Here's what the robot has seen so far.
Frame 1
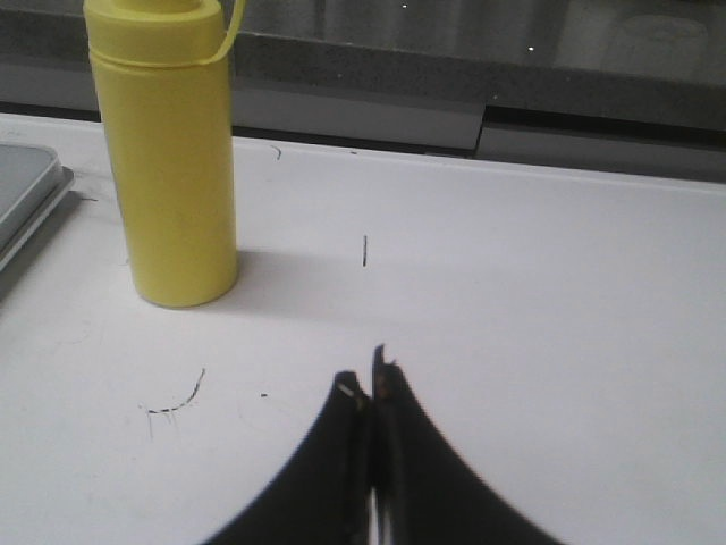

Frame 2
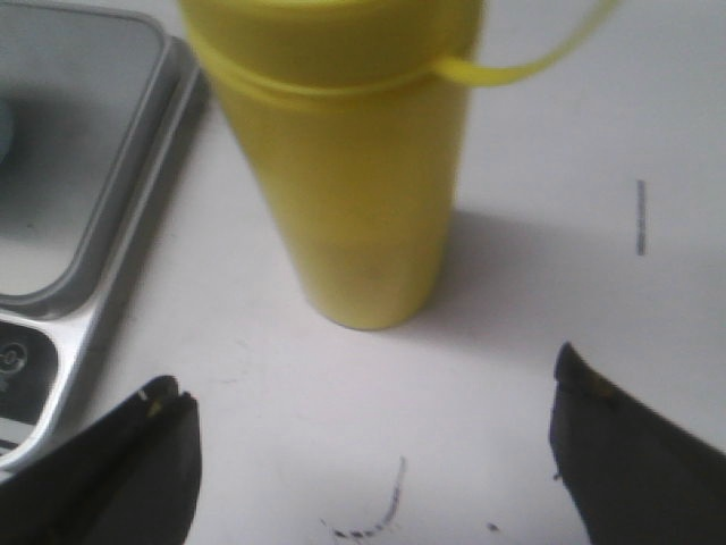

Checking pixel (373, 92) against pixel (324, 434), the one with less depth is pixel (373, 92).
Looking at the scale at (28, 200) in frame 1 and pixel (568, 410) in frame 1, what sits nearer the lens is pixel (568, 410) in frame 1.
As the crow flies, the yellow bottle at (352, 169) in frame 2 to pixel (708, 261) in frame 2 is 19cm.
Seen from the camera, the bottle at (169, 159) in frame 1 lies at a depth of 27cm.
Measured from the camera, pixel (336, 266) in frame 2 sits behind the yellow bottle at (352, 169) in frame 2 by 5cm.
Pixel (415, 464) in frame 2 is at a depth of 21cm.
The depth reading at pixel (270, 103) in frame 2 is 10cm.
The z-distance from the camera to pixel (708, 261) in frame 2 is 24cm.
